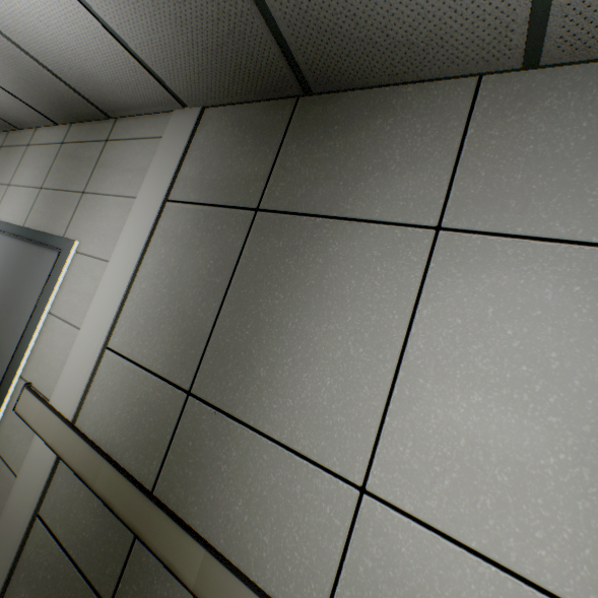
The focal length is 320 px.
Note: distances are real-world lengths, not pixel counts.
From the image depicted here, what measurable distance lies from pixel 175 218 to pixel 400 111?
1.41 m

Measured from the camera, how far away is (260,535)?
1268 mm

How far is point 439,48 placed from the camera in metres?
1.28

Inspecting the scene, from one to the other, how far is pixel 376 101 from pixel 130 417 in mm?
2054

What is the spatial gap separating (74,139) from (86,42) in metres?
1.40

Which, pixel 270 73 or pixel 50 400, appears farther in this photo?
pixel 50 400

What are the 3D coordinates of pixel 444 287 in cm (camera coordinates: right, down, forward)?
(53, -4, 120)

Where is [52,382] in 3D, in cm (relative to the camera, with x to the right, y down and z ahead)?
(-163, 55, 216)

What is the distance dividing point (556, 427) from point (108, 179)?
3056 millimetres

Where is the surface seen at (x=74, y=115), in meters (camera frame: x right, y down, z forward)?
(-2.04, -1.68, 2.93)

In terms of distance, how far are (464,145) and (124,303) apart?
201 cm

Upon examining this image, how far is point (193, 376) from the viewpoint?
1629 mm

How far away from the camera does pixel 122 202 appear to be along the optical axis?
2352mm

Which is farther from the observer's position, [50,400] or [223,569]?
[50,400]

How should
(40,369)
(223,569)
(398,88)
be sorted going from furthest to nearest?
1. (40,369)
2. (398,88)
3. (223,569)

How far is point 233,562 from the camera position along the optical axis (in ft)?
4.23

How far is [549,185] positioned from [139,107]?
267 cm

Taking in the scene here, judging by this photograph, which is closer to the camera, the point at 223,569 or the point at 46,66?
the point at 223,569

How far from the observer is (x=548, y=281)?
3.46ft

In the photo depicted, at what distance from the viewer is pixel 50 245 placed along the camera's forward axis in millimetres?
2623

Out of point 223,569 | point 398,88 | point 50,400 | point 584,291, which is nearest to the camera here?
point 584,291

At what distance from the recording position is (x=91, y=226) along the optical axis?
2.46 metres

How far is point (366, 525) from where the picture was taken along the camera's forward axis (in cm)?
111
